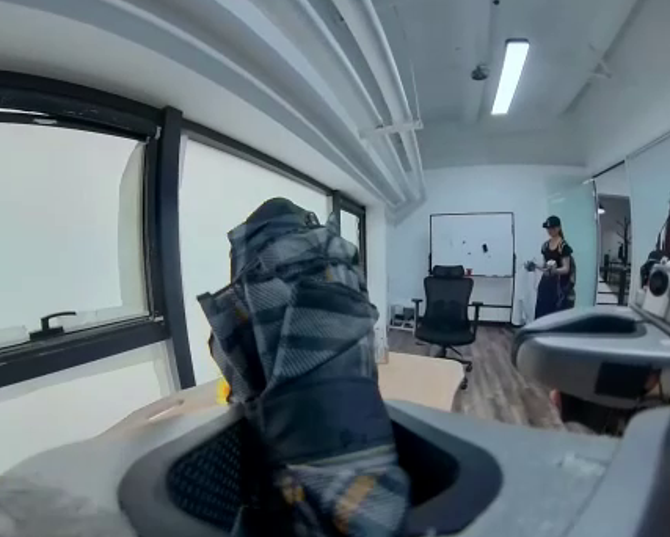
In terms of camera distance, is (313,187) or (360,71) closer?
(360,71)

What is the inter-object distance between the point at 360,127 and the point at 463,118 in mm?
2504

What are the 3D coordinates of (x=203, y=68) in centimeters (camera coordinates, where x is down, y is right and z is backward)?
(-67.5, -41.0, -57.7)

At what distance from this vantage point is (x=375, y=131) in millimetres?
1368

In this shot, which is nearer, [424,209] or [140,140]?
[140,140]

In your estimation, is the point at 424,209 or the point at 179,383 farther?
the point at 424,209

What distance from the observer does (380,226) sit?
2822 millimetres

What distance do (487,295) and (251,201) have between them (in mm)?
3096

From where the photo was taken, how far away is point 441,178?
314.4cm

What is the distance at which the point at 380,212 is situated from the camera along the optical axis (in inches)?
110.36

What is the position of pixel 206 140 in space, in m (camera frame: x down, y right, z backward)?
(-0.607, -0.580, -0.928)

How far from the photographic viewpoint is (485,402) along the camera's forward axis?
59.40 inches

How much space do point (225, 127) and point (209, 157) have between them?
0.17 metres

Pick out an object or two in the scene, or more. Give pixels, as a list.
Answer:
- umbrella [306,401]

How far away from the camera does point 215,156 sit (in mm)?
1030

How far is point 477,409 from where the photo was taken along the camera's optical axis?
1455mm

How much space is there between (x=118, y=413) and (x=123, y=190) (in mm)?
839

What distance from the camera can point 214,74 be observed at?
62.1cm
